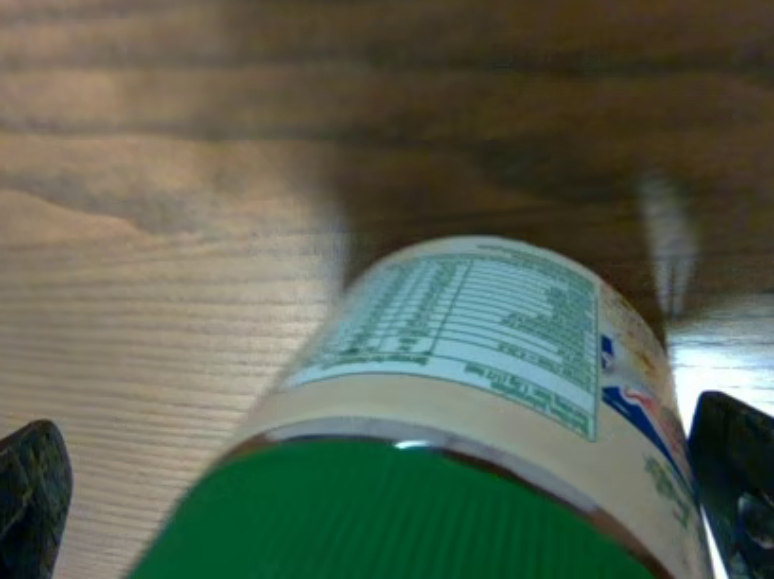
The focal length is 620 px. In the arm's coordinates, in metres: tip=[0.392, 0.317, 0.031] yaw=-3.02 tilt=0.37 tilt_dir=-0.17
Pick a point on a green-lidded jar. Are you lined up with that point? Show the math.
Green-lidded jar: at (458, 445)
Where the gripper would land: (425, 350)
Error right in the picture ≈ 0.018 m
Error up in the picture ≈ 0.023 m (measured parallel to the ground, though from here the point appears below the landing spot)
Picture right, in the arm's axes = (cos(yaw), sin(yaw)) = (cos(-3.02), sin(-3.02)) = (-0.993, -0.121)
Picture up, in the arm's axes = (-sin(yaw), cos(yaw)) = (0.121, -0.993)
Move = error right * picture right + error up * picture up = 0.018 * (-0.993, -0.121) + 0.023 * (0.121, -0.993) = (-0.015, -0.025) m
New position = tip + move = (0.392, 0.317) + (-0.015, -0.025) = (0.377, 0.292) m
Distance to move = sqrt((-0.015)^2 + (-0.025)^2) = 0.029 m
Lined up (within 0.02 m)? 0.029 >= 0.02, so no
